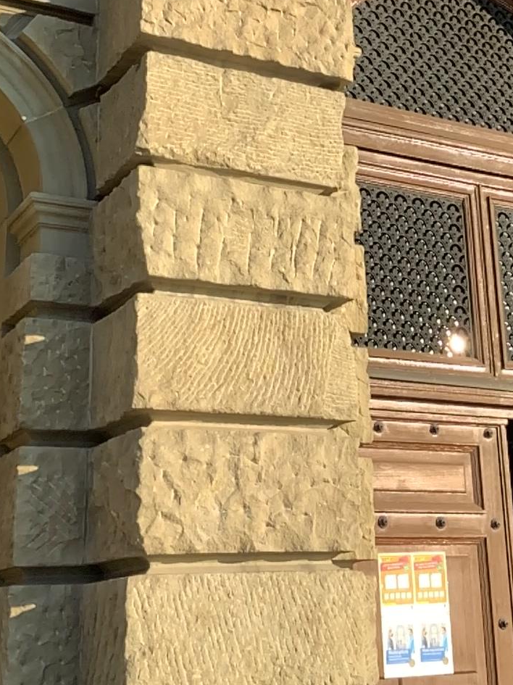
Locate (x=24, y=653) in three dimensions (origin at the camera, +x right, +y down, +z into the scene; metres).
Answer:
(-0.84, 1.13, 4.43)

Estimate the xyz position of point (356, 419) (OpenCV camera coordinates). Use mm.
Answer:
(397, 305, 4632)

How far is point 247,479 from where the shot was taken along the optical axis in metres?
4.42

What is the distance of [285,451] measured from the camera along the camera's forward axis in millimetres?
4513

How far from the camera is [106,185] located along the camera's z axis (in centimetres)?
465

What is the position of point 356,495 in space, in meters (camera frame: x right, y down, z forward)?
(0.39, 0.59, 4.54)

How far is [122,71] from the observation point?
4.74m

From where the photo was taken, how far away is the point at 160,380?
14.3 feet

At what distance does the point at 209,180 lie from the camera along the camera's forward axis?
15.2 ft

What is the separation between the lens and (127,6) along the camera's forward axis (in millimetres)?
4729

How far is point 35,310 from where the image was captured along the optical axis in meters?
4.89

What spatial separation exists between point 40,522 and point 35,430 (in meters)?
0.38

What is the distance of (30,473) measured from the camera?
4606 millimetres
